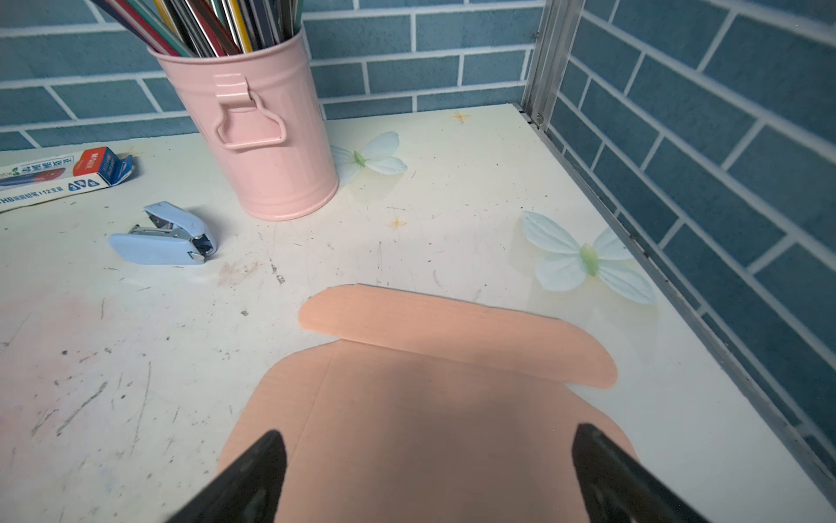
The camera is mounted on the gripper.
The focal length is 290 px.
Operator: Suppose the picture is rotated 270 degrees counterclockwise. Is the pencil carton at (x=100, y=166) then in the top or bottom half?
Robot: top
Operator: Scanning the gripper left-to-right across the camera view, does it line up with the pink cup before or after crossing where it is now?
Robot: before
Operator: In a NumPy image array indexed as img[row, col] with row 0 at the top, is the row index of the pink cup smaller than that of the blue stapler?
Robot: yes
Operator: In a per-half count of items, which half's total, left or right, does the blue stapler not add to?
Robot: right
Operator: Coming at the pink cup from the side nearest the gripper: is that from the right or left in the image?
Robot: right
